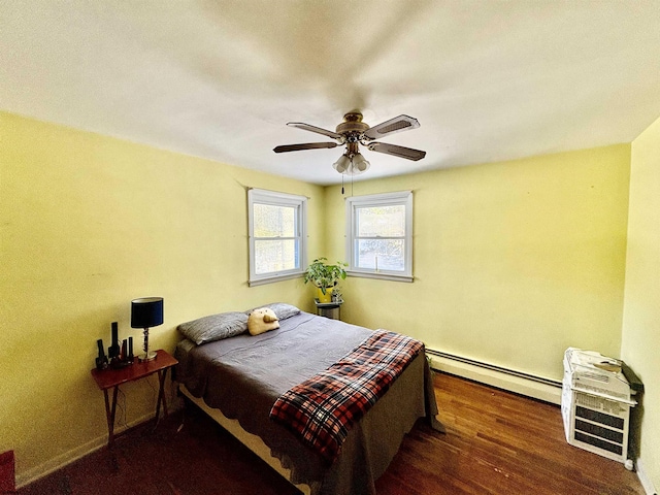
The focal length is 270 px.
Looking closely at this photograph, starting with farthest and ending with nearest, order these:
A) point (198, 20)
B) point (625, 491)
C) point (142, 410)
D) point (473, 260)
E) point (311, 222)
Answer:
point (311, 222) → point (473, 260) → point (142, 410) → point (625, 491) → point (198, 20)

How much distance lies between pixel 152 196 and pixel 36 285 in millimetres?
1002

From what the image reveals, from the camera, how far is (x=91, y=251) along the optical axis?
2.04m

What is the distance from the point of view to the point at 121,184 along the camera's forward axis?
7.22ft

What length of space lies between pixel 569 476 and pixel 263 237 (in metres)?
3.41

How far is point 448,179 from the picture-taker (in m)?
3.16

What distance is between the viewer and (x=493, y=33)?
1.06 meters

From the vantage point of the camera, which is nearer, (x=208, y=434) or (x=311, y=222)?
(x=208, y=434)

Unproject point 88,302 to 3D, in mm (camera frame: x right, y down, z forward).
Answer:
(-1841, 420, 2027)

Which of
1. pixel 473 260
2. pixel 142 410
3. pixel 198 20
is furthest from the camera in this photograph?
pixel 473 260

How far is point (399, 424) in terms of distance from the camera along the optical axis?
1904 millimetres

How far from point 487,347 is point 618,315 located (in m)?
1.13

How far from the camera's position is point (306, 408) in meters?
1.50

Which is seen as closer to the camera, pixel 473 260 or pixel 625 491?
pixel 625 491

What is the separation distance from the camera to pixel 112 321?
215 cm

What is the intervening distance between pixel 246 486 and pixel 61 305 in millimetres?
1801

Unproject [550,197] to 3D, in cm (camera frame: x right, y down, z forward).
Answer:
(214, -49, 259)

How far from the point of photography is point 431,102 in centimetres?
161

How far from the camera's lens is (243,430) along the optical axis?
6.26 feet

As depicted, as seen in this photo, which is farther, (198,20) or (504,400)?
(504,400)

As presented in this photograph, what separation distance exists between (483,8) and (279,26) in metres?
0.74

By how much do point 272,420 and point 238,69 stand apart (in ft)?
6.25

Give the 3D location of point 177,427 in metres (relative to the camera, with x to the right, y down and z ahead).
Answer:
(-1.31, 1.55, 2.30)
